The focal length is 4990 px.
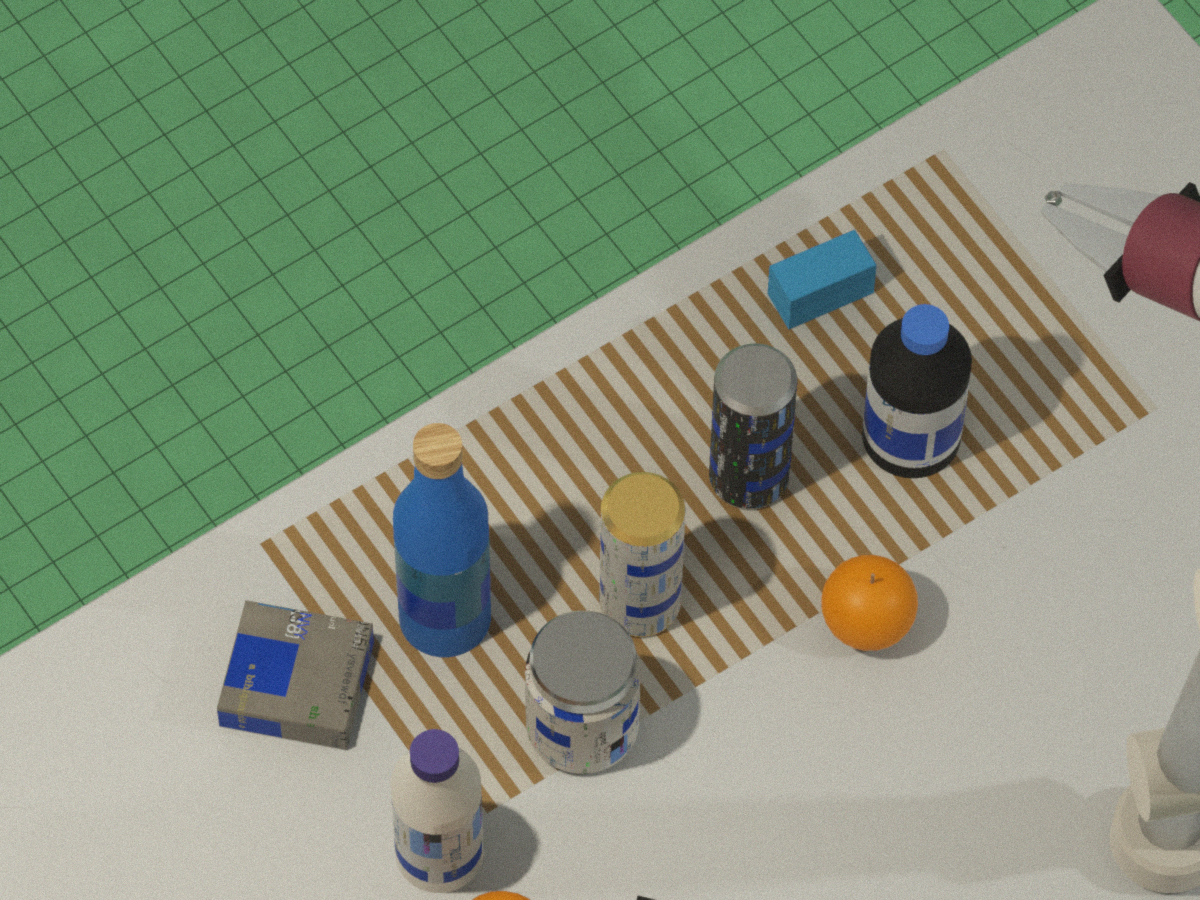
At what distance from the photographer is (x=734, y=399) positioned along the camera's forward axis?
317.1 cm

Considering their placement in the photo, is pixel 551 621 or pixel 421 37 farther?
pixel 421 37

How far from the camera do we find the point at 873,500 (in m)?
3.288

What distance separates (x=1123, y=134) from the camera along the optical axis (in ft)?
11.246

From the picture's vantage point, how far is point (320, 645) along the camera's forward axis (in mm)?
3203

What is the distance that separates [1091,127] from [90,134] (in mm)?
1075

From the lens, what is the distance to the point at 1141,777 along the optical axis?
3061 millimetres

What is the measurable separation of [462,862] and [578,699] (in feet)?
0.416

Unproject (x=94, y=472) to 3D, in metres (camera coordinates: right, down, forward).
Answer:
(-0.408, 0.018, 4.030)

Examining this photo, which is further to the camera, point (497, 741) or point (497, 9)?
point (497, 9)

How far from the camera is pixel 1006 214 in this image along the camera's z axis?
3.396 metres

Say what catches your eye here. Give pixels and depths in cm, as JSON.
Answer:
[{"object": "jar", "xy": [582, 692], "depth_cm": 310.7}, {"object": "can", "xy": [752, 425], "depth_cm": 318.1}]

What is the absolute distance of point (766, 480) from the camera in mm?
3249

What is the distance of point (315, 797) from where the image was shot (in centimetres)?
318.2

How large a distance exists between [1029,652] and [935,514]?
116 millimetres

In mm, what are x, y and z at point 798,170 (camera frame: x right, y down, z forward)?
(166, -234, 4173)

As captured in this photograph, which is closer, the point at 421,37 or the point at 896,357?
the point at 896,357

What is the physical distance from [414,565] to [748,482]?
0.249 meters
